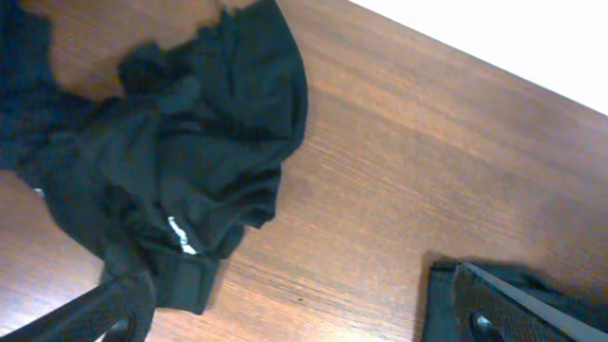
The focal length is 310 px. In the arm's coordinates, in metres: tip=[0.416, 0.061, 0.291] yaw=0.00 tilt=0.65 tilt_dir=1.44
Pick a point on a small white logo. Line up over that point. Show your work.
Small white logo: pixel (180, 236)
Where the gripper would land: (280, 241)
Error right in the picture ≈ -0.107 m
Error up in the picture ≈ 0.008 m
Picture right, in the arm's axes = (cos(yaw), sin(yaw)) = (cos(0.00), sin(0.00)) = (1.000, 0.000)
Picture up, in the arm's axes = (-sin(yaw), cos(yaw)) = (0.000, 1.000)
Move = error right × picture right + error up × picture up = -0.107 × (1.000, 0.000) + 0.008 × (0.000, 1.000) = (-0.107, 0.008) m
Goal = tip + move = (0.416, 0.061) + (-0.107, 0.008) = (0.309, 0.069) m
Length of the move = √((-0.107)² + 0.008²) = 0.107 m
Already lined up (within 0.02 m)? 0.107 ≥ 0.02, so no
